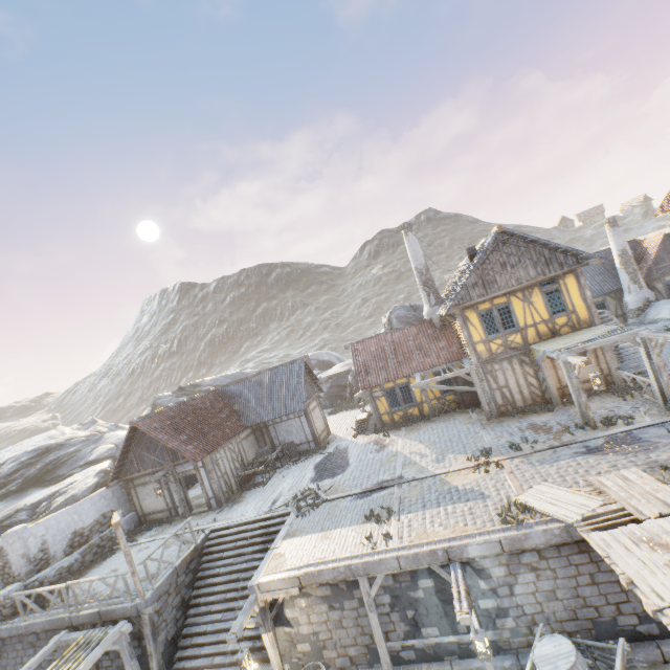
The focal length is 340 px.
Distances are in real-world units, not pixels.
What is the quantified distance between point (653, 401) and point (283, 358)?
64.2 m

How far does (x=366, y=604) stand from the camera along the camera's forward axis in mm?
9906

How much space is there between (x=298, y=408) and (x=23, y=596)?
46.3ft

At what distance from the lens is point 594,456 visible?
11109 millimetres

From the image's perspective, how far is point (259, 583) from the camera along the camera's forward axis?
1074 cm

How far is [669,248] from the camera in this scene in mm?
23453

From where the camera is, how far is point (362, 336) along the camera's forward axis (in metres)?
72.3

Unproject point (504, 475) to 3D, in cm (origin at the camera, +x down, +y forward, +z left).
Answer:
(497, 1184, -597)

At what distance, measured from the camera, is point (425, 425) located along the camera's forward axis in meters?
19.6

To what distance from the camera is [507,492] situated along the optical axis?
35.6 ft

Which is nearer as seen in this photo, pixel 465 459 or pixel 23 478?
pixel 465 459

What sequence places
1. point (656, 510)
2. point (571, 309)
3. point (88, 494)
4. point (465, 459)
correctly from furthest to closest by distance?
point (88, 494) > point (571, 309) > point (465, 459) > point (656, 510)

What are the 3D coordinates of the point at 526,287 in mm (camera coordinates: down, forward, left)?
(-2304, 16203, -9241)

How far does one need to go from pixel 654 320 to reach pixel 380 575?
2491 cm

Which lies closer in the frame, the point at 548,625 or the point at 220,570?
the point at 548,625

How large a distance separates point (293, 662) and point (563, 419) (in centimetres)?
1354

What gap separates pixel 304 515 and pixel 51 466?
2585 centimetres

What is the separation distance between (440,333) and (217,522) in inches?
641

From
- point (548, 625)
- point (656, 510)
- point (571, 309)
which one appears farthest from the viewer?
point (571, 309)

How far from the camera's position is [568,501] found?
9.16 m

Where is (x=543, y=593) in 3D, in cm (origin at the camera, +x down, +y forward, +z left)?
(680, 883, -550)

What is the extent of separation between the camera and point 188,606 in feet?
44.5
